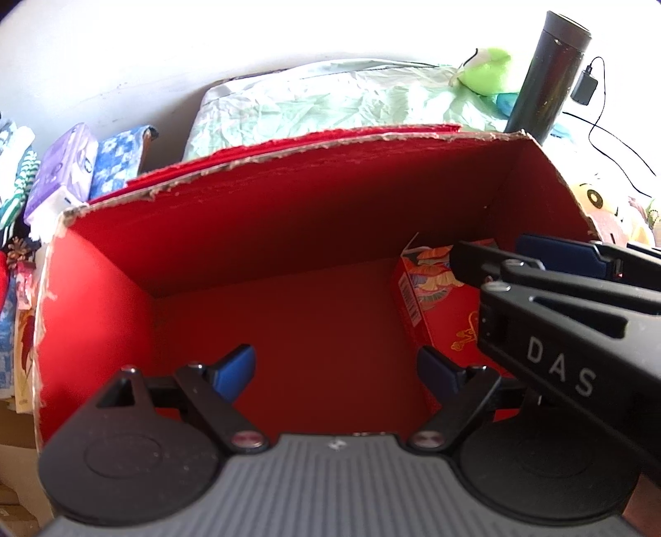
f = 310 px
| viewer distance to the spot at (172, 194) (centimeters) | 14.0 |
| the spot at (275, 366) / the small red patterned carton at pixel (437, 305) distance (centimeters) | 12.3 |
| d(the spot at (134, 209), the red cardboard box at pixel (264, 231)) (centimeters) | 8.4 |
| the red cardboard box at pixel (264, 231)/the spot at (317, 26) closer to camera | red cardboard box at pixel (264, 231) |
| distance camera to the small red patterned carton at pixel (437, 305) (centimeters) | 19.3 |
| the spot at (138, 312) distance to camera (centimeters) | 20.3 |
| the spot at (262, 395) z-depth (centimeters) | 20.7 |
